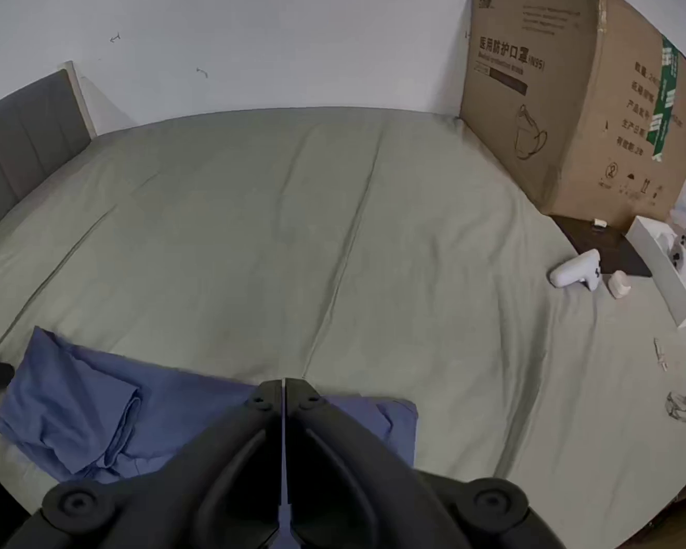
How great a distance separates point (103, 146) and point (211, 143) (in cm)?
53.2

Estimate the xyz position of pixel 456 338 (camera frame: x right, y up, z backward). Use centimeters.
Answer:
(13.8, -7.5, -33.7)

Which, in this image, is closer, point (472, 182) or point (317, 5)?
point (472, 182)

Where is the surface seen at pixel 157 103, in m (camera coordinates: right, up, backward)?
(-0.695, 0.679, -0.858)

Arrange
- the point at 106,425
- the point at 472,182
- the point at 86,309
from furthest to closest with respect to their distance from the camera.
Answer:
the point at 472,182
the point at 86,309
the point at 106,425

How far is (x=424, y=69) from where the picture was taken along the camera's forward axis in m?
0.846

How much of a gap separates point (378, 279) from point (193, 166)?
0.520 m

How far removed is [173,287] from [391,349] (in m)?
0.294

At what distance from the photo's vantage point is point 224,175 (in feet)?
1.855

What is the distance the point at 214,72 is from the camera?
81.0cm

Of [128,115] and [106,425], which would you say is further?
[128,115]

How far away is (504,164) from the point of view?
0.687 metres

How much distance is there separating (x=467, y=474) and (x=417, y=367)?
128 mm

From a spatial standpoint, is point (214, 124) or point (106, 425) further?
point (214, 124)

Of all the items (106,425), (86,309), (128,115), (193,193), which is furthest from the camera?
(128,115)

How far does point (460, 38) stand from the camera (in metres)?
0.754

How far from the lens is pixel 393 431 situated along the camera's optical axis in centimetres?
25.4

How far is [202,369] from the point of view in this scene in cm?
28.4

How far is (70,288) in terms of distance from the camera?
1.086 feet

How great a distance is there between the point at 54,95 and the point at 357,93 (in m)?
1.176

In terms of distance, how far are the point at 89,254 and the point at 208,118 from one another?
715mm

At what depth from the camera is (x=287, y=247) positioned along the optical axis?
42.3 cm

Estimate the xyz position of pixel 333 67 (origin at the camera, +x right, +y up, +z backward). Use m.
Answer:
(0.001, 0.696, -0.841)
